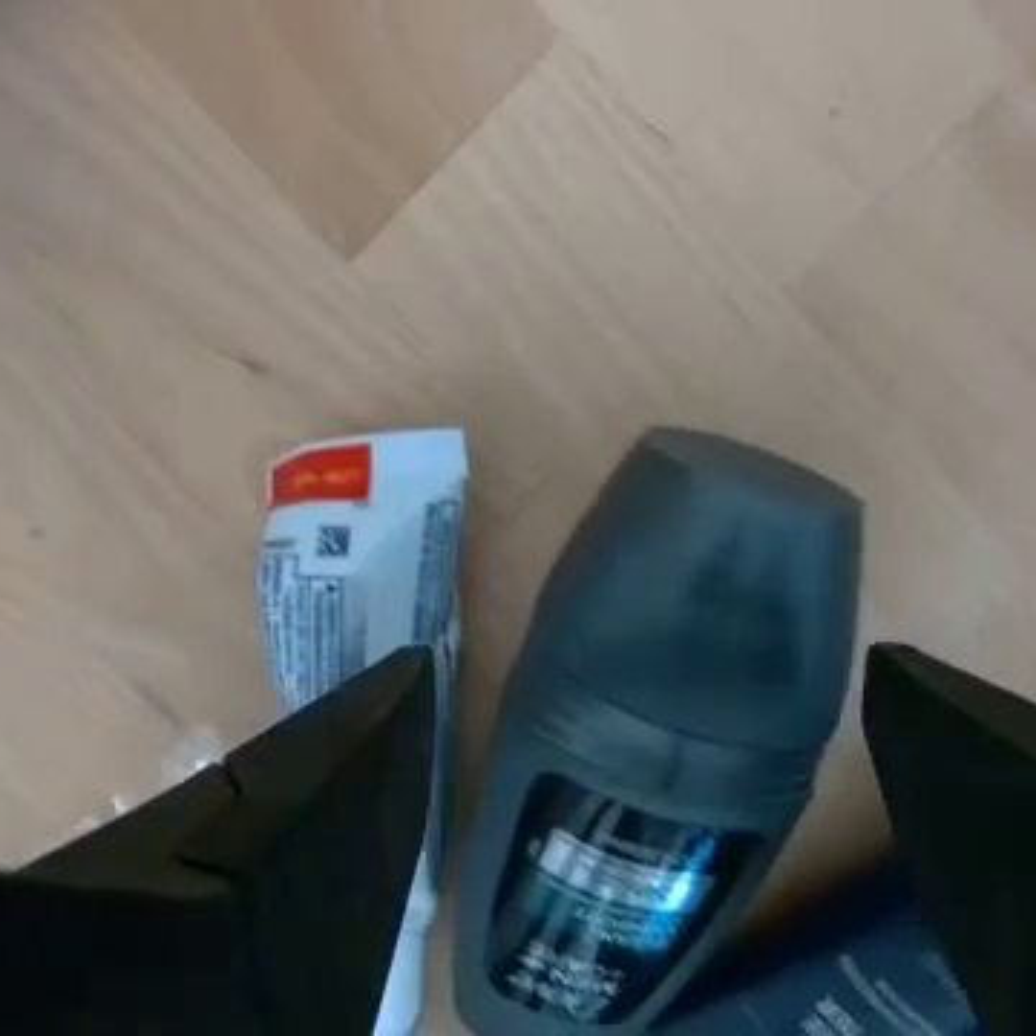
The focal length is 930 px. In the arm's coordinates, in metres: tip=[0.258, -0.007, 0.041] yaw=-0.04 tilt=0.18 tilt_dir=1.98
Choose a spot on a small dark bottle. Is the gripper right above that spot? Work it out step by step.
Small dark bottle: at (674, 732)
Going straight down, the gripper lands at: (645, 667)
Error right in the image ≈ 0.004 m
Error up in the image ≈ -0.008 m
Image right, in the arm's axes = (cos(yaw), sin(yaw)) = (cos(-0.04), sin(-0.04)) = (0.999, -0.040)
Image up, in the arm's axes = (-sin(yaw), cos(yaw)) = (0.040, 0.999)
Move = error right × image right + error up × image up = 0.004 × (0.999, -0.040) + (-0.008) × (0.040, 0.999) = (0.004, -0.008) m
New position = tip + move = (0.258, -0.007) + (0.004, -0.008) = (0.262, -0.015) m
Distance to move = √(0.004² + (-0.008)²) = 0.009 m
Lined up (within 0.02 m)? 0.009 < 0.02, so yes
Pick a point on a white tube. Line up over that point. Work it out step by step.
White tube: at (338, 623)
Going straight down, the gripper lands at: (645, 667)
Error right in the image ≈ -0.045 m
Error up in the image ≈ -0.002 m
Image right, in the arm's axes = (cos(yaw), sin(yaw)) = (cos(-0.04), sin(-0.04)) = (0.999, -0.040)
Image up, in the arm's axes = (-sin(yaw), cos(yaw)) = (0.040, 0.999)
Move = error right × image right + error up × image up = -0.045 × (0.999, -0.040) + (-0.002) × (0.040, 0.999) = (-0.045, 0.000) m
New position = tip + move = (0.258, -0.007) + (-0.045, 0.000) = (0.213, -0.007) m
Distance to move = √((-0.045)² + 0.000²) = 0.045 m
Lined up already (within 0.02 m)? 0.045 ≥ 0.02, so no
